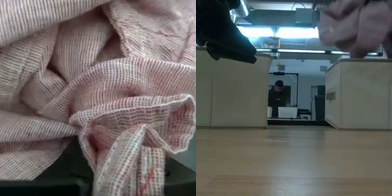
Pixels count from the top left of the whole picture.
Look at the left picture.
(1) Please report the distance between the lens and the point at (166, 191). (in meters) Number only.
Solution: 0.055
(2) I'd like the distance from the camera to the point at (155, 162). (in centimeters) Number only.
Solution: 6.8
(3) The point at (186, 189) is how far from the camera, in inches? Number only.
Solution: 1.8
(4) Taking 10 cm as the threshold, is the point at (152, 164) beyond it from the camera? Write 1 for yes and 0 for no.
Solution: 0
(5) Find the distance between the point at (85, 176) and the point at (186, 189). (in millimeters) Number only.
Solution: 26
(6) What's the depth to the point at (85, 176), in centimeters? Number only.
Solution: 6.0
